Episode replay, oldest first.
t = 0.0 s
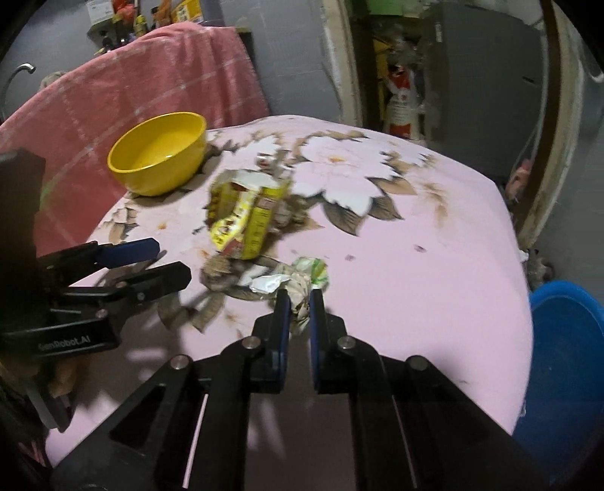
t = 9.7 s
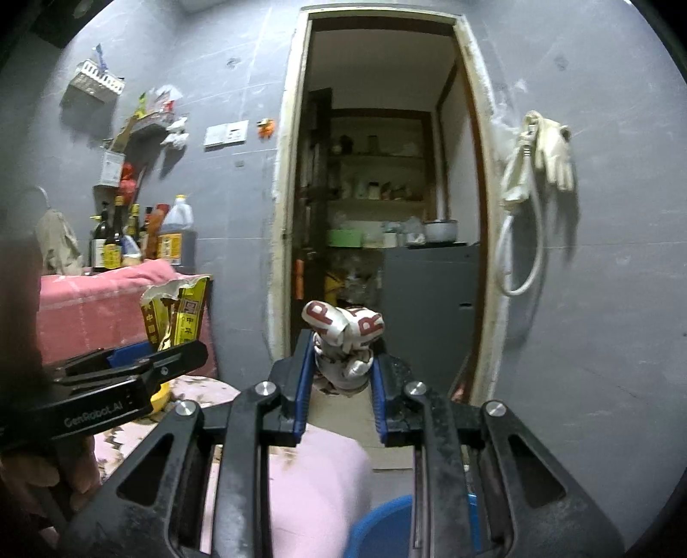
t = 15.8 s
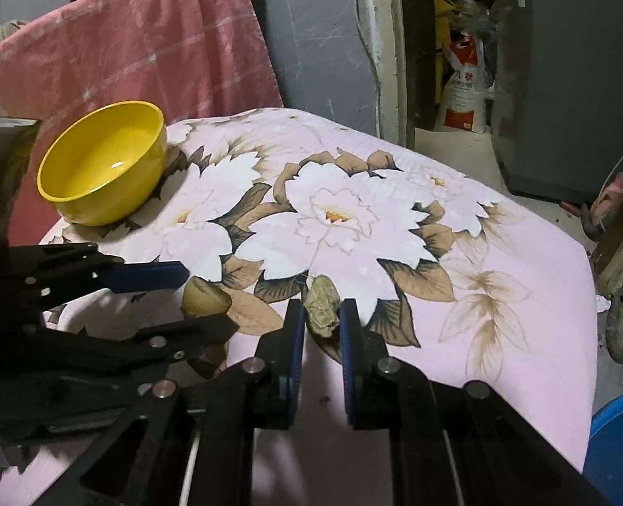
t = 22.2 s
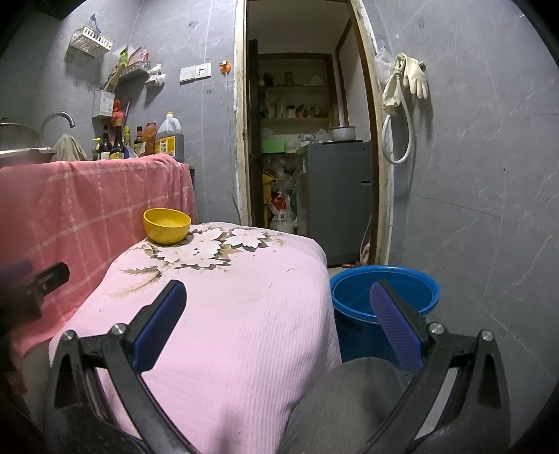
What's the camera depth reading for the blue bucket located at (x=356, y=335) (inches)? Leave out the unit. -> 13.9
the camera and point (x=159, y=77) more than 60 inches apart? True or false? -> False.
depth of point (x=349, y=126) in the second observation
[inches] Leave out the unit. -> 79.3
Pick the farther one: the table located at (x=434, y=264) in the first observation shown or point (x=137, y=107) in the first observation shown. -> point (x=137, y=107) in the first observation shown
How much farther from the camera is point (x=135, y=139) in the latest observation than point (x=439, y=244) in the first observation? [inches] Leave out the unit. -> 29.6
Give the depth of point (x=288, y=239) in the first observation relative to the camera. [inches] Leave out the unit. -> 7.1
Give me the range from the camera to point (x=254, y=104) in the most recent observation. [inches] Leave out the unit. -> 65.6
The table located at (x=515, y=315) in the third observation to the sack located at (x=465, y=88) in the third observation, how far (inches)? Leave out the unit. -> 54.1
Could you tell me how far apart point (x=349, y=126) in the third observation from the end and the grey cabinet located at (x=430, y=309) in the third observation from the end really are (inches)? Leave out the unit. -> 67.0
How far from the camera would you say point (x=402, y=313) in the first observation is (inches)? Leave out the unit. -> 4.7
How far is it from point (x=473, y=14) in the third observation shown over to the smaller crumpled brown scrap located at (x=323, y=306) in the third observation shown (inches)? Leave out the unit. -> 58.4
